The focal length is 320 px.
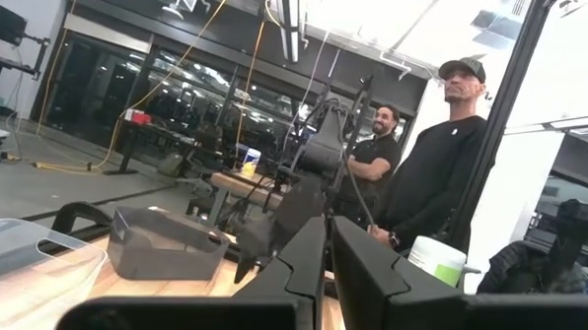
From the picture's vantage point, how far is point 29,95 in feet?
14.024

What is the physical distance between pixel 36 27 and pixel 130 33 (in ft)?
3.586

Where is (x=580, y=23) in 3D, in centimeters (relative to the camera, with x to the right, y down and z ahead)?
(232.8, -115.3, 253.2)

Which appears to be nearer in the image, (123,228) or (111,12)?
(123,228)

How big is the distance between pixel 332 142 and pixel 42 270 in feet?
1.573

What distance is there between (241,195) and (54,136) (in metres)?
4.044

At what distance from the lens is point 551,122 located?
9.959ft

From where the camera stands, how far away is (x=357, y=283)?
7.5cm

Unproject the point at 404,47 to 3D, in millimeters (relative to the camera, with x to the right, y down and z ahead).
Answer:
(1360, -1436, 3883)

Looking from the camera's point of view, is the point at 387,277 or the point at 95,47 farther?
the point at 95,47

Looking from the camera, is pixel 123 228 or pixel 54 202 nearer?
pixel 123 228

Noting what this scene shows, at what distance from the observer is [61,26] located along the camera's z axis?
454.4 centimetres

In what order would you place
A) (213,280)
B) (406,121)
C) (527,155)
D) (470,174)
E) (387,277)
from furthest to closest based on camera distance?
1. (406,121)
2. (527,155)
3. (470,174)
4. (213,280)
5. (387,277)

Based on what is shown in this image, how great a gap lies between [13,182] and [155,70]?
2271mm

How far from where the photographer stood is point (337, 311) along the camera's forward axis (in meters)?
0.687

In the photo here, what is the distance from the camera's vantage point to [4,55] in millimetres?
3778

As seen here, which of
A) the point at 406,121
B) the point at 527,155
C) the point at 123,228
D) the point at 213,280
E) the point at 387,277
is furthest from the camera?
the point at 406,121

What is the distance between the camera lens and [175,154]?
4632mm

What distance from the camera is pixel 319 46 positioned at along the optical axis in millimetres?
4364

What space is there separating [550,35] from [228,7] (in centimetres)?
372.8

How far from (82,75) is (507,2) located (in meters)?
5.153

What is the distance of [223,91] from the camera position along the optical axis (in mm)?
4458

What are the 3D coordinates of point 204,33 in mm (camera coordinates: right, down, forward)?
(-1236, -1818, 4464)
